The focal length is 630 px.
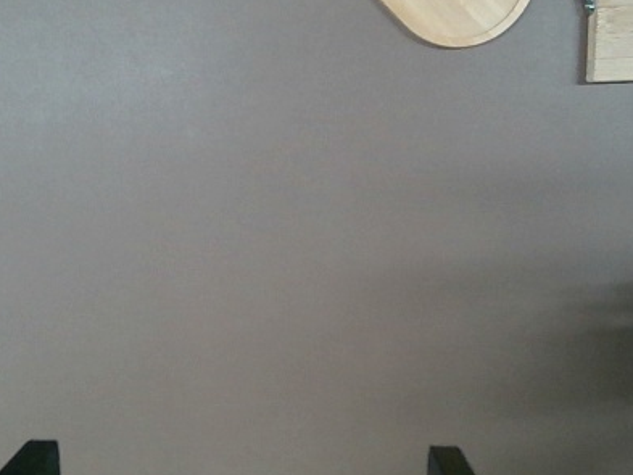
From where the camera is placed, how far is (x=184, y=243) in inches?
24.37

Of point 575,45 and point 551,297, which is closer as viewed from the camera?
point 575,45

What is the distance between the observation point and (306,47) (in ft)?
1.928

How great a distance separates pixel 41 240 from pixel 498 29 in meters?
0.485

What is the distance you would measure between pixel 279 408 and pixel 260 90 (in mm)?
325

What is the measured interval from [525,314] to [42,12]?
0.556 meters

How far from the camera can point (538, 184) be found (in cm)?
61.7

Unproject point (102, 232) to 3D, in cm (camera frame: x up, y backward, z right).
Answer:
(0.5, -61.5, -21.5)

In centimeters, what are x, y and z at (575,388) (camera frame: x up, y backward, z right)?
(-15.7, -65.8, 26.9)

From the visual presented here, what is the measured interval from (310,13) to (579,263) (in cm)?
35.8

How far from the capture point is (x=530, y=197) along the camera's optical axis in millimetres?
619

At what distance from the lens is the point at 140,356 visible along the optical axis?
64.0cm

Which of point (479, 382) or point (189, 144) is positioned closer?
point (189, 144)

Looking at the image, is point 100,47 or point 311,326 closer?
point 100,47

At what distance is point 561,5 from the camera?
1.923 ft

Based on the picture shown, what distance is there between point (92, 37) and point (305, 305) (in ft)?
1.083

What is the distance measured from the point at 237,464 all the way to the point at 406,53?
0.456m

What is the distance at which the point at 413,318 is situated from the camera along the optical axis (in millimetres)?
639

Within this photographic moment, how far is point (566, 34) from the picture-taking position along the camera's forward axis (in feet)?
1.939

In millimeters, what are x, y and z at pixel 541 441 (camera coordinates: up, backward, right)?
(-216, -668, 238)

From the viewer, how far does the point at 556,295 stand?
63.8 centimetres
